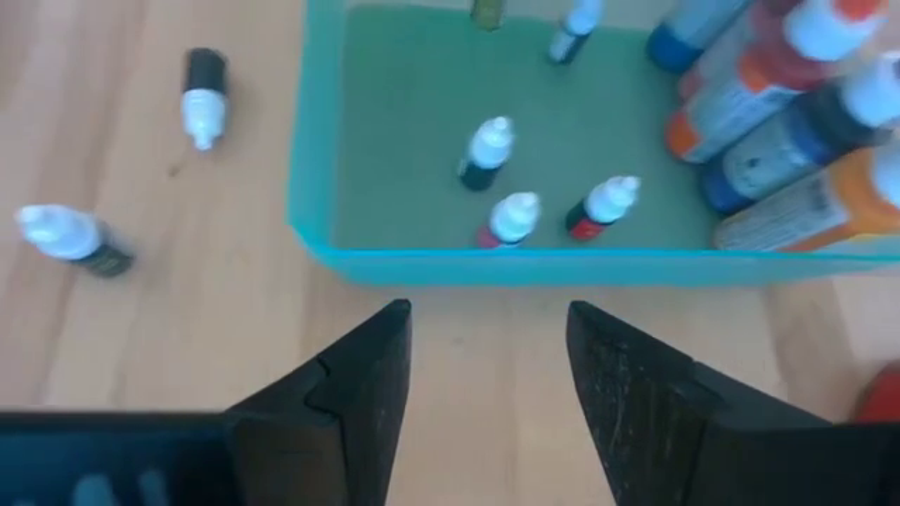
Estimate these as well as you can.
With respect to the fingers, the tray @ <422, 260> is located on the left.
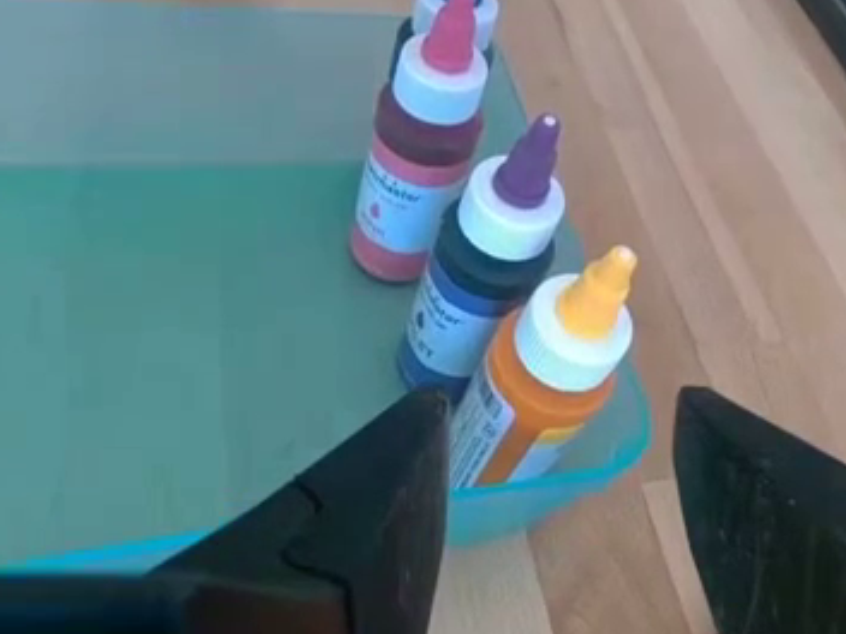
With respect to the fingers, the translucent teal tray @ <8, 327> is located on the left.
